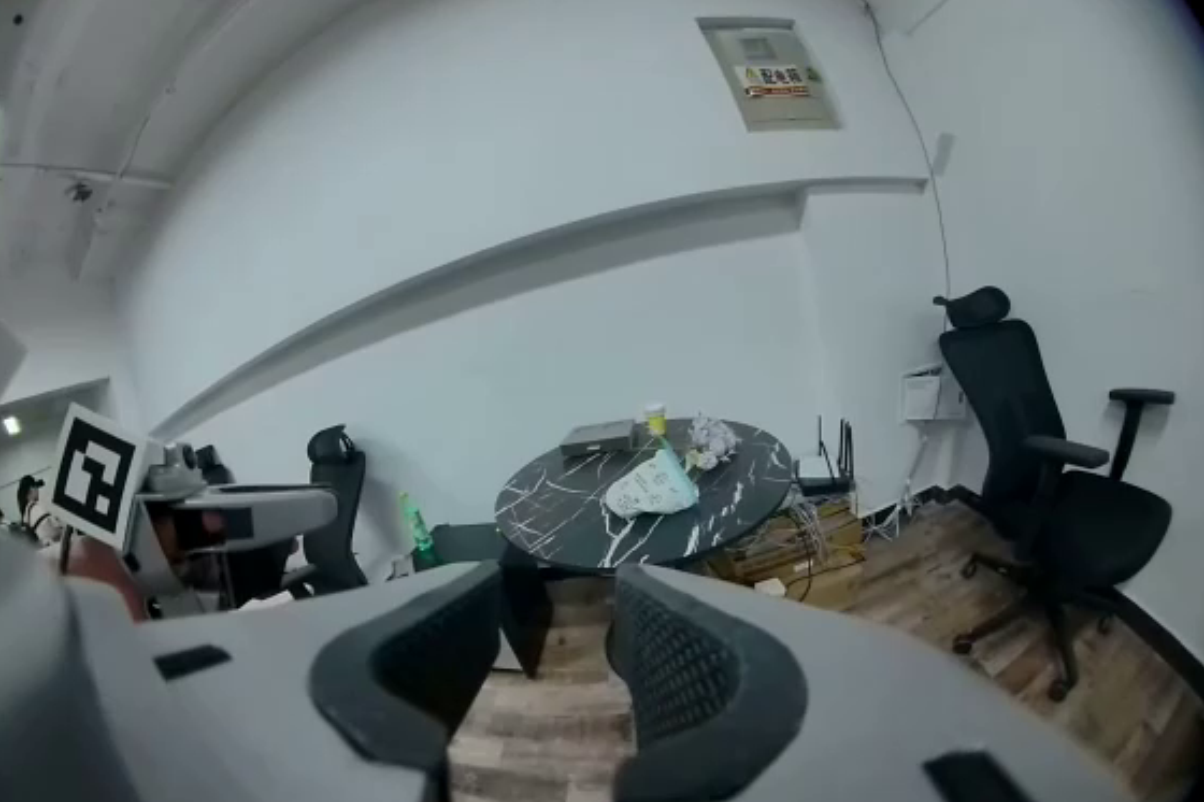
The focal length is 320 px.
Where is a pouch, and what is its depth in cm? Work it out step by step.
Pixel: (652, 487)
Edges: (619, 515), (684, 472)
Span in pixels = sqrt((684 - 619)^2 + (515 - 472)^2) = 78 px
Real span ≈ 16.1 cm
Depth = focal length * real span / span in pixels = 320 * 16.1 / 78 = 66.1 cm
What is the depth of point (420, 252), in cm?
104.7
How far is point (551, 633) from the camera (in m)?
1.200
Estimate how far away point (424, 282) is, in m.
1.212
